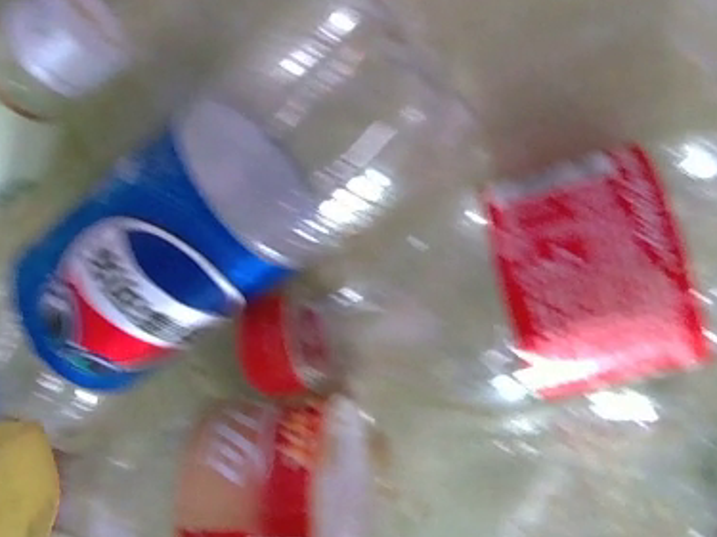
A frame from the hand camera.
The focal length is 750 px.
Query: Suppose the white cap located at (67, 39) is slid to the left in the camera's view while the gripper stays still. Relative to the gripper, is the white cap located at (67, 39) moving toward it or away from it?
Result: away from it
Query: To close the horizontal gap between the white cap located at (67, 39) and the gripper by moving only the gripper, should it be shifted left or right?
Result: left
